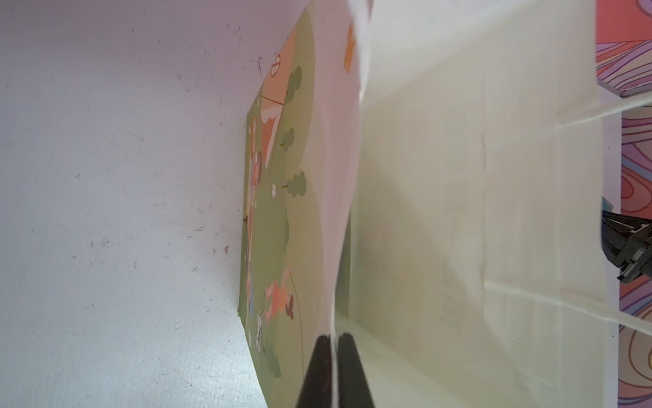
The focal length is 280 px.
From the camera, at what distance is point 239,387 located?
1.029 feet

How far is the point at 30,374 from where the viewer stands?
0.251 m

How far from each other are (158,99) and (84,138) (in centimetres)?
7.3

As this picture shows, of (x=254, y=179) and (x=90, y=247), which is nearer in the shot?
(x=254, y=179)

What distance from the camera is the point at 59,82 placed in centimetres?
25.9

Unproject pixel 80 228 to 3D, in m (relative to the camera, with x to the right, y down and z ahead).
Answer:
(-0.228, 0.020, 0.264)

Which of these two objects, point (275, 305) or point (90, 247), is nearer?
point (275, 305)

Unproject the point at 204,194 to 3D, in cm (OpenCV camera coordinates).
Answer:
(-13.0, -1.0, 30.4)

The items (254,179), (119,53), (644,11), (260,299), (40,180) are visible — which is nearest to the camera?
(260,299)

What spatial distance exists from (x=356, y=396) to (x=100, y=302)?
0.299m

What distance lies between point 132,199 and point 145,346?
0.135m

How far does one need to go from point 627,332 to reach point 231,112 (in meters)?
0.913

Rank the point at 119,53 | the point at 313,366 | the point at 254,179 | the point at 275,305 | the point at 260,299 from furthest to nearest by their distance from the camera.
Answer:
the point at 119,53 > the point at 254,179 > the point at 260,299 > the point at 275,305 > the point at 313,366

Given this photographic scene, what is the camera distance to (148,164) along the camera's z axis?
0.285 metres

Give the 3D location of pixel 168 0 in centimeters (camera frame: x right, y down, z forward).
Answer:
(-16.8, -20.2, 29.4)

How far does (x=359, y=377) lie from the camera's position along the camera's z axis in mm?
76

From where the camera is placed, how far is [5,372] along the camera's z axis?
245 mm

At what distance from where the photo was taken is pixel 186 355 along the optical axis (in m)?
0.295

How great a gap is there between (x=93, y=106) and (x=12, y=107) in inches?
2.26

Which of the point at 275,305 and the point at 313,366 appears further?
the point at 275,305

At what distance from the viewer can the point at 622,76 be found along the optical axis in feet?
2.047

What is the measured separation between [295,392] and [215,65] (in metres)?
0.310

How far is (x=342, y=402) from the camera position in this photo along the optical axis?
69mm
